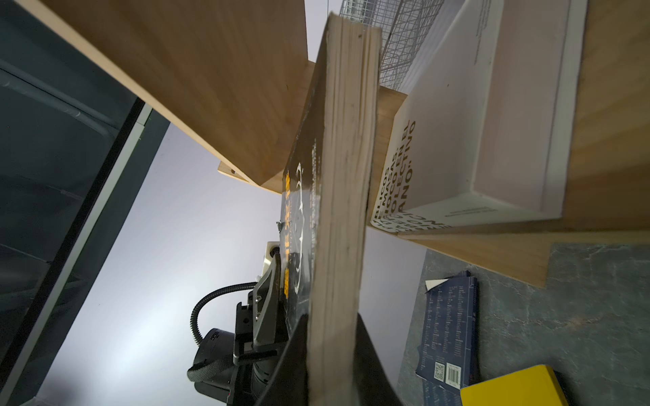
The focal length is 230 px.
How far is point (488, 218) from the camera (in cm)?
13.2
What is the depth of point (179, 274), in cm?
69.7
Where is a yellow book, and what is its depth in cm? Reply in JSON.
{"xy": [529, 386], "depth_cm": 27.2}
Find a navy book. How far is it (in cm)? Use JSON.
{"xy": [448, 357], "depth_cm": 41.6}
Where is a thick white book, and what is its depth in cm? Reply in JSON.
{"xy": [477, 157], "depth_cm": 10.7}
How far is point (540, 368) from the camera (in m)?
0.270
